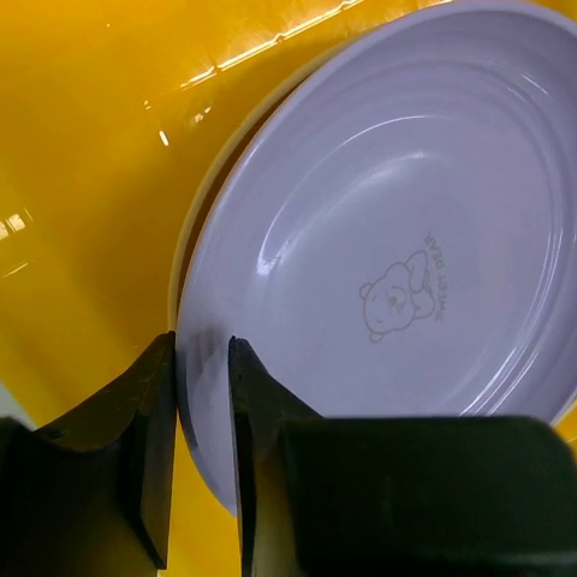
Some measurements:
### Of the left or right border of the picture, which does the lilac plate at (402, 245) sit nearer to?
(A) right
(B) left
(A) right

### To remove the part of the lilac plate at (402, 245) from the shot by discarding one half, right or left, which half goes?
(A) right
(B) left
(A) right

